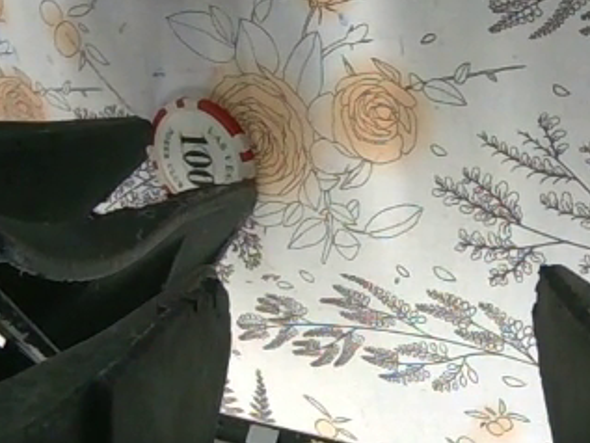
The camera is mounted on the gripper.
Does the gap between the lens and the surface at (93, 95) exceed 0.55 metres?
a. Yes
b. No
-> b. No
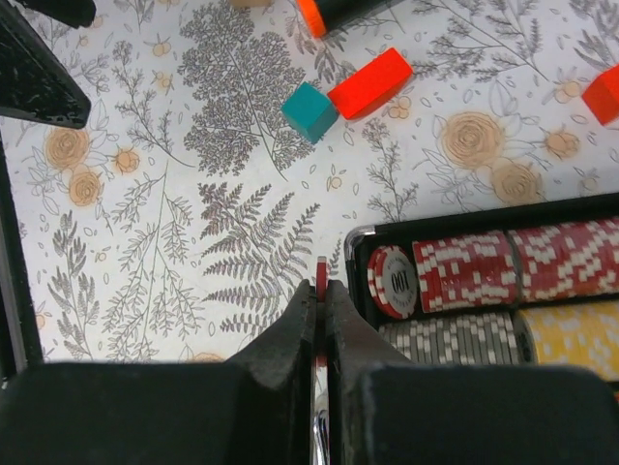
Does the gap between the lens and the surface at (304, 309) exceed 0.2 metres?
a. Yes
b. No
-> b. No
